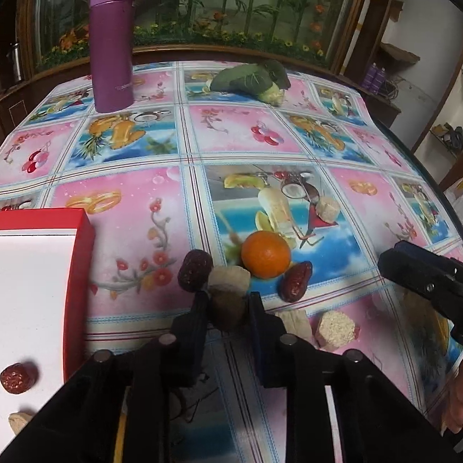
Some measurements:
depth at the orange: 4.9 inches
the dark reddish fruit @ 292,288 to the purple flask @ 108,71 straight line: 13.0 inches
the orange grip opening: 1.2 inches
